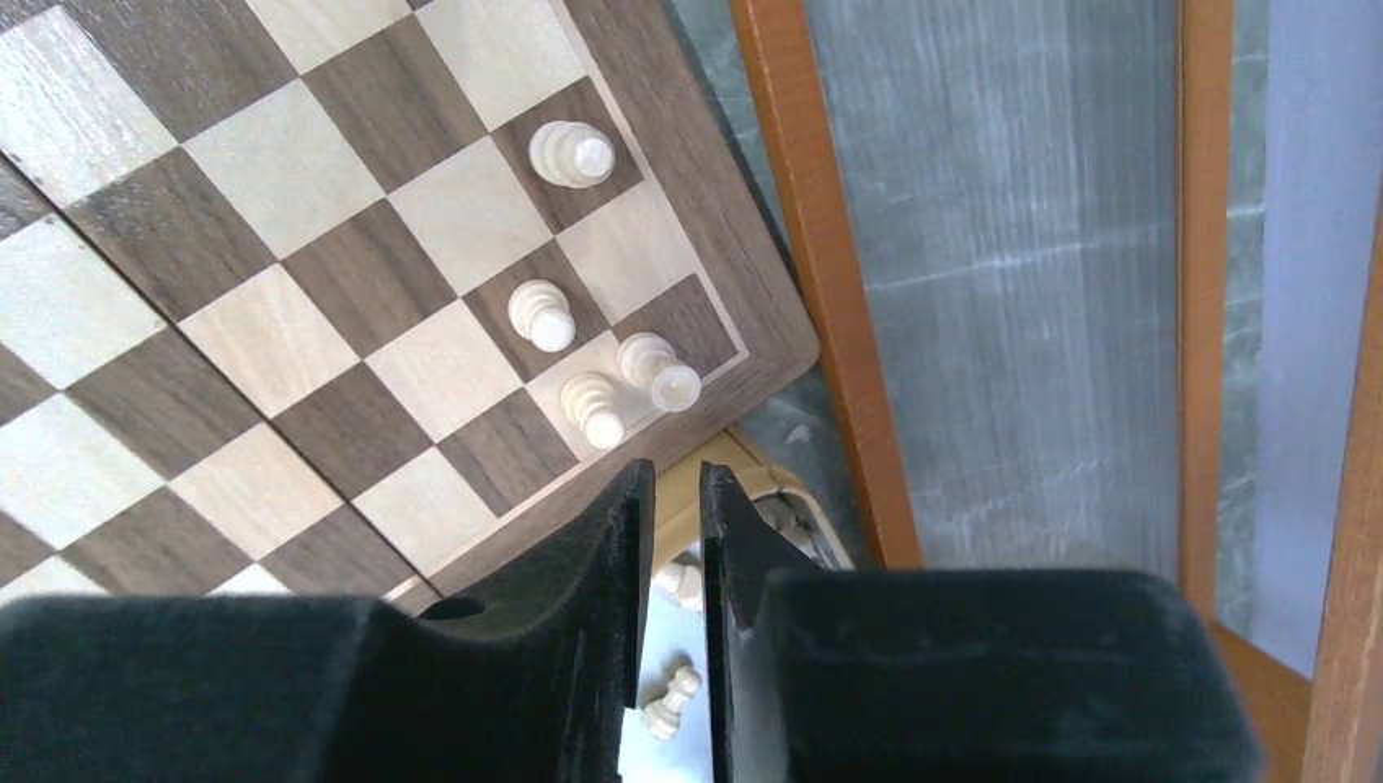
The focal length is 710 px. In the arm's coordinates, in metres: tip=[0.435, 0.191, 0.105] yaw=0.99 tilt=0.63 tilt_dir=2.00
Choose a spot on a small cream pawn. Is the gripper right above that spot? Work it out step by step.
Small cream pawn: at (649, 367)
Where the gripper would land: (610, 388)
Gap right in the picture ≈ 0.011 m
Gap up in the picture ≈ 0.006 m
Picture right, in the arm's axes = (cos(yaw), sin(yaw)) = (cos(0.99), sin(0.99)) = (0.549, 0.836)
Picture up, in the arm's axes = (-sin(yaw), cos(yaw)) = (-0.836, 0.549)
Move = gap right · picture right + gap up · picture up = 0.011 · (0.549, 0.836) + 0.006 · (-0.836, 0.549) = (0.001, 0.012) m
New position = tip + move = (0.435, 0.191) + (0.001, 0.012) = (0.436, 0.203) m
Distance to move = √(0.001² + 0.012²) = 0.012 m
Lined up (within 0.02 m)? 0.012 < 0.02, so yes
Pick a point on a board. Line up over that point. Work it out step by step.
Board: at (286, 428)
Where the gripper would land: (610, 388)
Gap right in the picture ≈ -0.084 m
Gap up in the picture ≈ -0.004 m
Picture right, in the arm's axes = (cos(yaw), sin(yaw)) = (cos(0.99), sin(0.99)) = (0.549, 0.836)
Picture up, in the arm's axes = (-sin(yaw), cos(yaw)) = (-0.836, 0.549)
Move = gap right · picture right + gap up · picture up = -0.084 · (0.549, 0.836) + (-0.004) · (-0.836, 0.549) = (-0.043, -0.072) m
New position = tip + move = (0.435, 0.191) + (-0.043, -0.072) = (0.392, 0.119) m
Distance to move = √((-0.043)² + (-0.072)²) = 0.084 m
Lined up to begin with (within 0.02 m)? 0.084 ≥ 0.02, so no
